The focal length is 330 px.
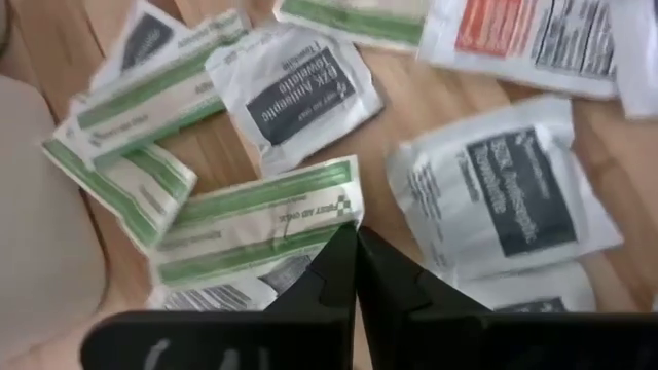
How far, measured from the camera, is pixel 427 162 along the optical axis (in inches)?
4.21

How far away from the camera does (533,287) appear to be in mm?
97

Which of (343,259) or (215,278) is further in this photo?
(215,278)

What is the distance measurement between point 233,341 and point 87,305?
5.80 inches

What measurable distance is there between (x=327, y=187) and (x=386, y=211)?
0.072ft

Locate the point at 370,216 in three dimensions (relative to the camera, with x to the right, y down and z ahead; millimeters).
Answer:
(13, 10, 113)

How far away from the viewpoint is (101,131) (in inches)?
5.57

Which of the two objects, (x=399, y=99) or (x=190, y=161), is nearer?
(x=399, y=99)

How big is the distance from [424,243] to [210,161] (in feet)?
0.286

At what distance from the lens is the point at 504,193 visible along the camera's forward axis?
0.326 ft

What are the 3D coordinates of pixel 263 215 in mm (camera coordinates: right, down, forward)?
(-25, 10, 123)

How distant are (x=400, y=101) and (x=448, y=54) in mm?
20

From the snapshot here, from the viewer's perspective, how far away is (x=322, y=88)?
0.117m

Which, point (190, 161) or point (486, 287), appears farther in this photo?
point (190, 161)

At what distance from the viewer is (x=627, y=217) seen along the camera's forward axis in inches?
3.57

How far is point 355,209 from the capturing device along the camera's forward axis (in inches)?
4.47

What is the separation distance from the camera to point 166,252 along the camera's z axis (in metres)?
0.134
